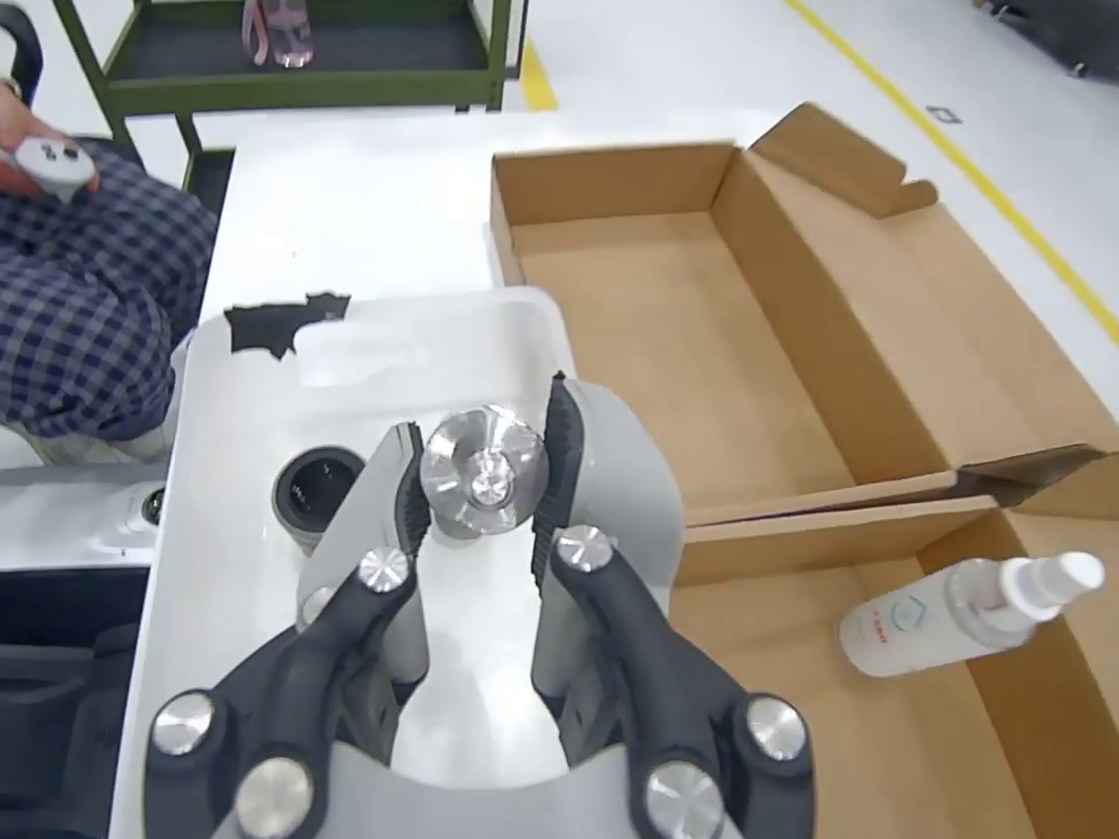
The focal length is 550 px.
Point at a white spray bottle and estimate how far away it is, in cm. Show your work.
Location: (954, 614)
Edges: (961, 561), (985, 655)
Size in pixels = √((985 − 961)² + (655 − 561)²) = 97 px
True size ≈ 4.1 cm
Distance from the camera = focal length × true size / size in pixels = 550 × 4.1 / 97 = 23.2 cm
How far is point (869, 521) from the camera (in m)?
0.274
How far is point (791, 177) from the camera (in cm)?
45.6
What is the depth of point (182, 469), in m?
0.248
